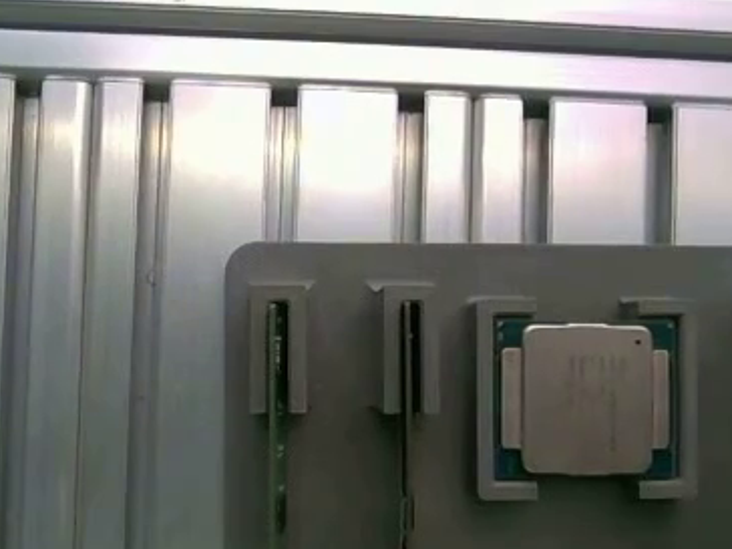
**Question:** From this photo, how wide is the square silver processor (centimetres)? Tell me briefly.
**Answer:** 3.7 cm, roughly.

